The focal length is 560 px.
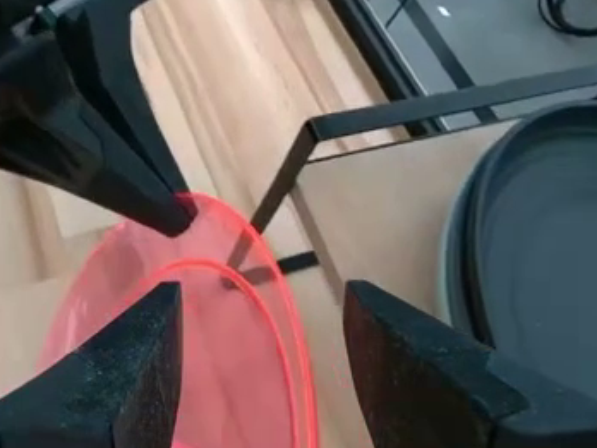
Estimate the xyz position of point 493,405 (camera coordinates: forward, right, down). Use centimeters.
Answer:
(6.6, 2.1, 2.0)

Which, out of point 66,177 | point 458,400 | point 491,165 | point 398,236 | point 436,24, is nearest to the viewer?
point 458,400

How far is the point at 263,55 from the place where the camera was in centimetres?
48.2

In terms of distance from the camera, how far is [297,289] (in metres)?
0.391

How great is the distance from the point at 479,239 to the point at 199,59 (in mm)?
326

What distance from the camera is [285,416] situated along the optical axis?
0.146 m

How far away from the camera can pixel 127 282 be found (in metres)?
0.208

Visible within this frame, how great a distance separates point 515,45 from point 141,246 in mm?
2120

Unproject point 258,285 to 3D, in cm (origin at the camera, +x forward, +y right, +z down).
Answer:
(17.0, -1.3, 1.9)

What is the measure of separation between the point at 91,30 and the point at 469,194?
148mm

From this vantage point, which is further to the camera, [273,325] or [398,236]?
[398,236]

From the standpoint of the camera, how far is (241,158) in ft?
1.397

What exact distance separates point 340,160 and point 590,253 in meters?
0.111

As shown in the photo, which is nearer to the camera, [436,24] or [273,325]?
[273,325]

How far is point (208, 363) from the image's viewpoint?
0.172 meters

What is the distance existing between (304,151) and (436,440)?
0.169 m

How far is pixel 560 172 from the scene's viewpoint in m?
0.253

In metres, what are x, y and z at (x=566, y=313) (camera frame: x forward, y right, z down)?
(0.235, 0.103, 0.035)

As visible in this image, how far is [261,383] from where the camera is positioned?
15.5cm

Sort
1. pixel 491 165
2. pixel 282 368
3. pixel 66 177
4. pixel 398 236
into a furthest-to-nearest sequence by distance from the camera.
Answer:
pixel 398 236 > pixel 491 165 > pixel 66 177 > pixel 282 368

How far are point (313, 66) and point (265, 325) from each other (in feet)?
1.221

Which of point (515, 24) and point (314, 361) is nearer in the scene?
point (314, 361)

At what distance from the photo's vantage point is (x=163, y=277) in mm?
198
